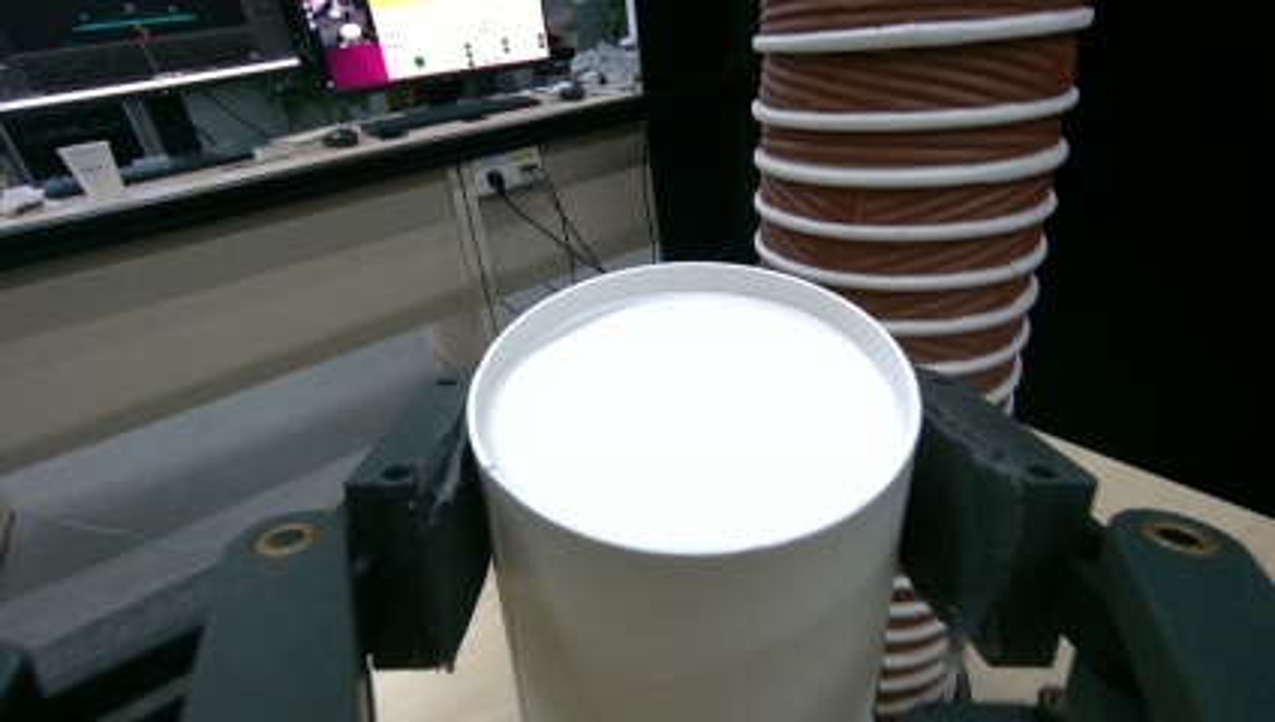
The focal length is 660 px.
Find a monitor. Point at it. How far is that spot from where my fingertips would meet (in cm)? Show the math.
Where the fingertips would meet: pixel (692, 404), depth ≈ 11.4 cm
Monitor: pixel (386, 43), depth ≈ 158.1 cm
Ahead = object depth − fingertip depth = 158.1 − 11.4 = 146.7 cm
Right of the fingertips ≈ -62.1 cm
Down from the fingertips ≈ -78.3 cm
Distance = √(ahead² + right² + down²) = √(146.7² + (-62.1)² + (-78.3)²) = 177.5 cm
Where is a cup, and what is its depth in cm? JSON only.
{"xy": [91, 157], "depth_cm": 112.9}
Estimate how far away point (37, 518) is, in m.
1.568
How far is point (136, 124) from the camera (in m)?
1.580
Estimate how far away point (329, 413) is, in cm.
187.1
